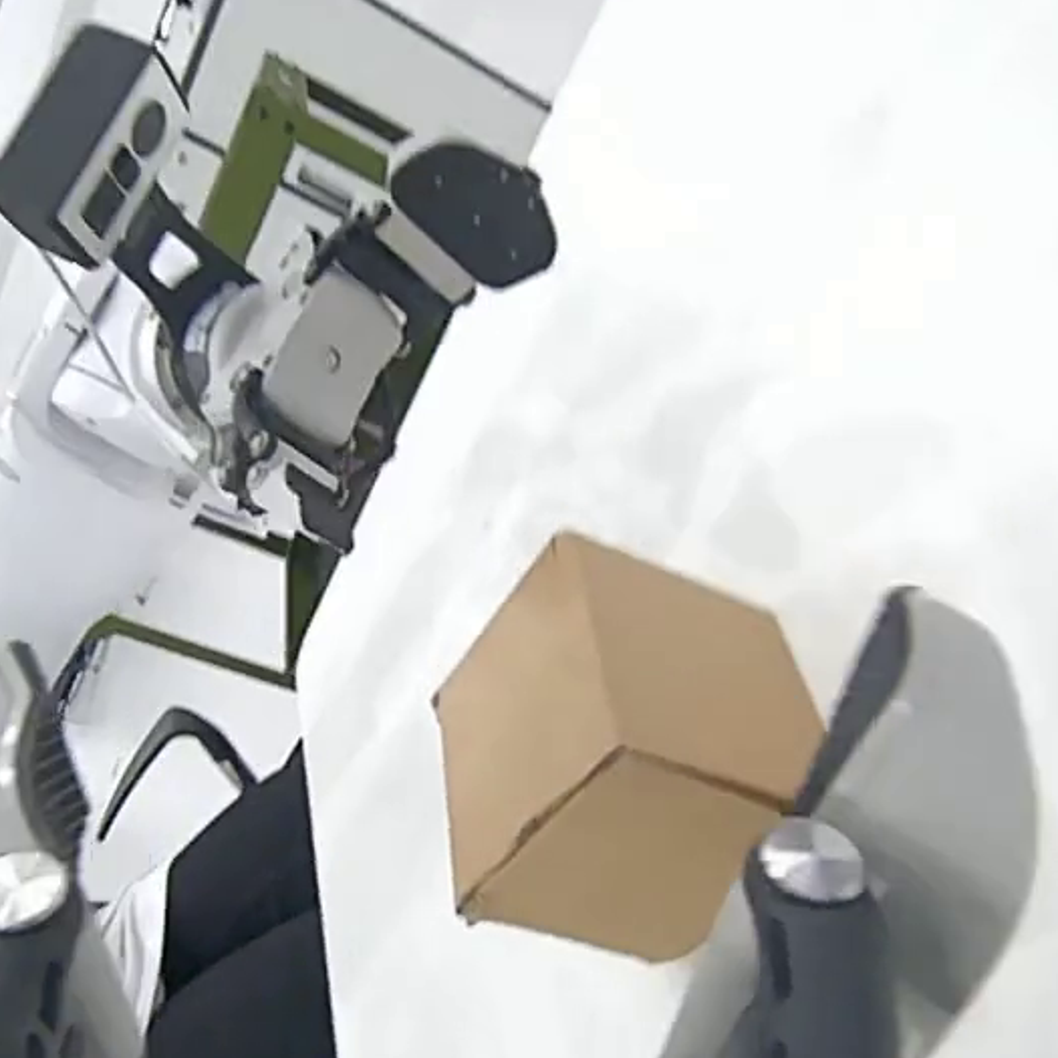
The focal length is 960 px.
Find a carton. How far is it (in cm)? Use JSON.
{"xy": [625, 756], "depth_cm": 22.3}
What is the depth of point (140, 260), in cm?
36.3
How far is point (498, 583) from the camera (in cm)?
49.3
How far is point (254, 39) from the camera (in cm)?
135.7
